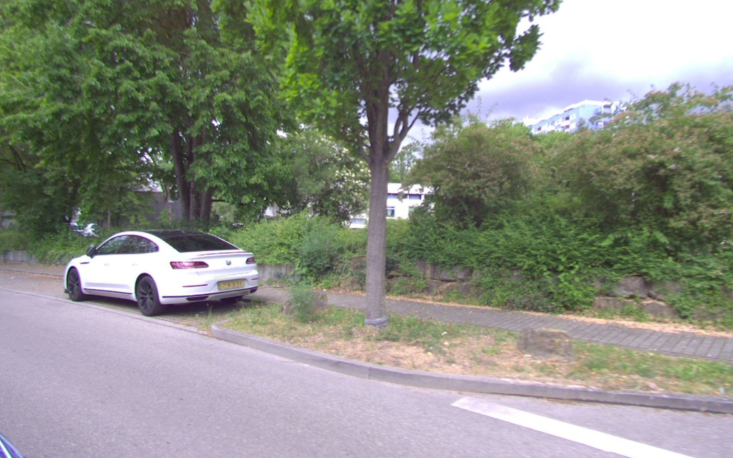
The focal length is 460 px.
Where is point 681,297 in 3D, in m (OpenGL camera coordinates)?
(4.26, -0.90, -6.23)

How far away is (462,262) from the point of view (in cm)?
868

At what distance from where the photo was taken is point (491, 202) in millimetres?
8907

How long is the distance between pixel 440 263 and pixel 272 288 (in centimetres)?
392

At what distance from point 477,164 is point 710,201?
3725 mm

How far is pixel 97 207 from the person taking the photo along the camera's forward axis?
17.2 m

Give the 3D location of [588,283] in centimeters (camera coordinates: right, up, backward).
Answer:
(343, -81, -711)

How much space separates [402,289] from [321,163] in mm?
7543

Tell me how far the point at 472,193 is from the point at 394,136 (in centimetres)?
306

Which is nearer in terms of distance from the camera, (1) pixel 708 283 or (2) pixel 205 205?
(1) pixel 708 283

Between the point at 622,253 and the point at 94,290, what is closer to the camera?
the point at 622,253

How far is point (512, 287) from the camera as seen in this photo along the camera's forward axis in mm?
7813

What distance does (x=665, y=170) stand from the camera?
6399 millimetres

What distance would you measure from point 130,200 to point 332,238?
47116 mm

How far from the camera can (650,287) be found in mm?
6608

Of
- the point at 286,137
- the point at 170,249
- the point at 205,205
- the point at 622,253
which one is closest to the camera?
the point at 622,253

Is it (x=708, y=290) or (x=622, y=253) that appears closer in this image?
(x=708, y=290)

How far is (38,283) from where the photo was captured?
12.8m

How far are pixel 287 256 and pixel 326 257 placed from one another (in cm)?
98

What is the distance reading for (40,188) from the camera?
71.1ft

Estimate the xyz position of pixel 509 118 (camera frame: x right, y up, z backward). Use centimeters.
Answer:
(300, 225, -961)

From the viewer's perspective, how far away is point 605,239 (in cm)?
719

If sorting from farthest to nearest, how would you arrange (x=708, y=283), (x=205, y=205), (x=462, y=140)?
(x=205, y=205) > (x=462, y=140) > (x=708, y=283)
